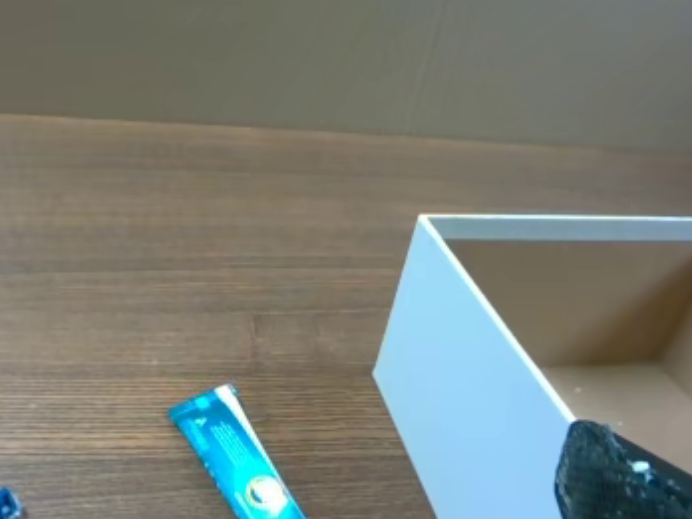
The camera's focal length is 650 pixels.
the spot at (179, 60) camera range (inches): 21.9
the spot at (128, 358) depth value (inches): 13.0
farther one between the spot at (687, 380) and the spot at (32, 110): spot at (32, 110)
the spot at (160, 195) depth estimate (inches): 18.7
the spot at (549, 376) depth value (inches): 15.3
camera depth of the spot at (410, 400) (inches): 12.5
